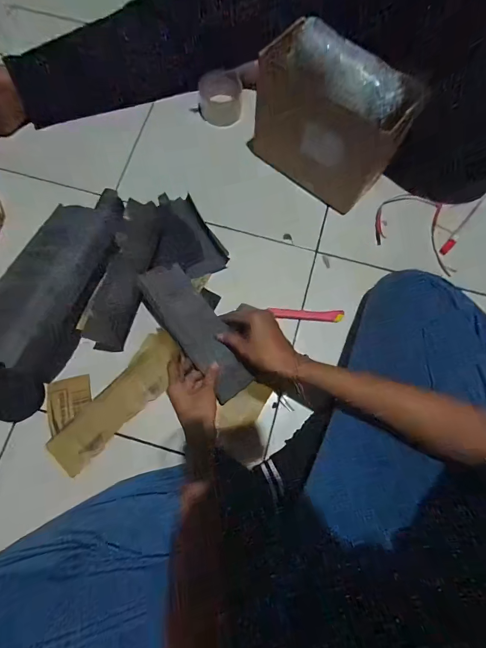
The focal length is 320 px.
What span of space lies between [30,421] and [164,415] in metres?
0.21

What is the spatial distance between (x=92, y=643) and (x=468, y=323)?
62.5 cm

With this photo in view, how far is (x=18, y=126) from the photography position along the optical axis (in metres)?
0.64

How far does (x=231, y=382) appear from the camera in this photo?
0.48 metres

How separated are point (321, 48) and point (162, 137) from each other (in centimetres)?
42.2

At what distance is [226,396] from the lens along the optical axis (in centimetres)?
48.1

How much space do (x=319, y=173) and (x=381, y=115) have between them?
124 mm

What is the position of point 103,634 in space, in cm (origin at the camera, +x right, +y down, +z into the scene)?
(-17.4, 38.6, 38.1)

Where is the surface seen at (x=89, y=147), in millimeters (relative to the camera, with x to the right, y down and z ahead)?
(-349, -397, 729)

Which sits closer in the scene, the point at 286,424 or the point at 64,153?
the point at 286,424

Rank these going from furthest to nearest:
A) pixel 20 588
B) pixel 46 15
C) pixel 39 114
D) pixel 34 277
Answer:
pixel 46 15 → pixel 39 114 → pixel 34 277 → pixel 20 588

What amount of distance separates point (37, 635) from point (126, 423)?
0.25m

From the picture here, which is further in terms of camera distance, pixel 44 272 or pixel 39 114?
pixel 39 114

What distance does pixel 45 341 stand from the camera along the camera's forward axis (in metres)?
0.50

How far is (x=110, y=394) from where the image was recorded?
515 mm

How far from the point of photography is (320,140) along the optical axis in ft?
1.74

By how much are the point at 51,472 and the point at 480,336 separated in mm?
654

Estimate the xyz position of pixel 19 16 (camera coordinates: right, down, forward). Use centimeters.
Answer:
(-49.9, -68.2, 72.8)

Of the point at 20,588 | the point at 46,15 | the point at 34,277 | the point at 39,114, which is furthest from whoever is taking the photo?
the point at 46,15

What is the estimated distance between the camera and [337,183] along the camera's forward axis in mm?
553

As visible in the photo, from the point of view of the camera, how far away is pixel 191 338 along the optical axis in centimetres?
47.1

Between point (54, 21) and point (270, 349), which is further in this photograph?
point (54, 21)

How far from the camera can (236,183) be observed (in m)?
0.82
